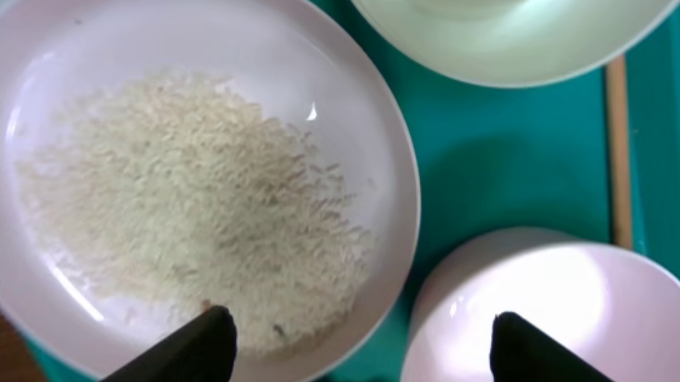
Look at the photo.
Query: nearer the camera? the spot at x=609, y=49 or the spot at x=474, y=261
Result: spot at x=609, y=49
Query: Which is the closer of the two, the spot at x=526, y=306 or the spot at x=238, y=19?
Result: spot at x=238, y=19
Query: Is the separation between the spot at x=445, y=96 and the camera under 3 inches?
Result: No
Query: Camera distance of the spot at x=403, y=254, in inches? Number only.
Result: 6.8
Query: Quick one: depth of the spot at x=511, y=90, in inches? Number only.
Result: 6.6
